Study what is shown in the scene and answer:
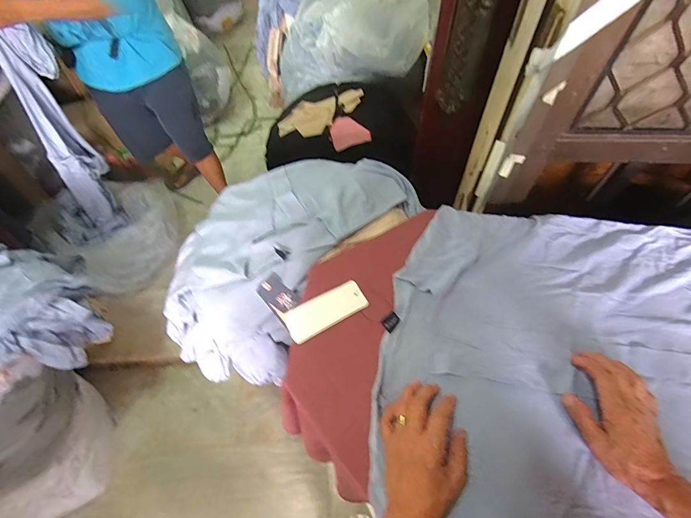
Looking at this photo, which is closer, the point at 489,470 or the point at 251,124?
the point at 489,470

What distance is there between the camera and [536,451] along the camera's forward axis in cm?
43.3

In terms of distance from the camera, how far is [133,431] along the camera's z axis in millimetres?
1207

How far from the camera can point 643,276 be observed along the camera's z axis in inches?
21.21

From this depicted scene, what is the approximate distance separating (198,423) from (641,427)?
122.8 centimetres

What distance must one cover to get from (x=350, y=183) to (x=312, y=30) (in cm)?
77.2

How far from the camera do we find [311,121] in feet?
3.553

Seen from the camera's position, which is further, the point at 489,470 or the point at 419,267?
the point at 419,267

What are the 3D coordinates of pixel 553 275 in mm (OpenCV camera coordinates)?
(312, 25, 541)

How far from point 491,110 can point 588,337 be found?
1.441 feet

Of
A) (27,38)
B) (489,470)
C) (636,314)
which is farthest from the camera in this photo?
(27,38)

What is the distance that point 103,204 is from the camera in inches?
52.29

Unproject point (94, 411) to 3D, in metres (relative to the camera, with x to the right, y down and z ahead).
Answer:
(-0.808, 0.491, 1.158)

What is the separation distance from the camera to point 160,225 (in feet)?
4.779

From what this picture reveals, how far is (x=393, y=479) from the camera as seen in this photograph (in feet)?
1.319

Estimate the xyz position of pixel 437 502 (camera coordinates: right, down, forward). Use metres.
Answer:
(0.095, 0.253, 0.373)

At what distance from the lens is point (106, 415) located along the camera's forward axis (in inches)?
46.83

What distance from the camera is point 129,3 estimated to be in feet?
3.570

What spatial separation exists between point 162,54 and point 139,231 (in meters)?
0.630

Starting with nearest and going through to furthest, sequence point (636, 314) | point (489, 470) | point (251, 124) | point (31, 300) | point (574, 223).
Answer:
point (489, 470) → point (636, 314) → point (574, 223) → point (31, 300) → point (251, 124)

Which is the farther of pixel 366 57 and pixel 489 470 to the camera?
pixel 366 57

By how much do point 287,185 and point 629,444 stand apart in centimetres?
69.0

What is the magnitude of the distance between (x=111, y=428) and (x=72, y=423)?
0.435 feet
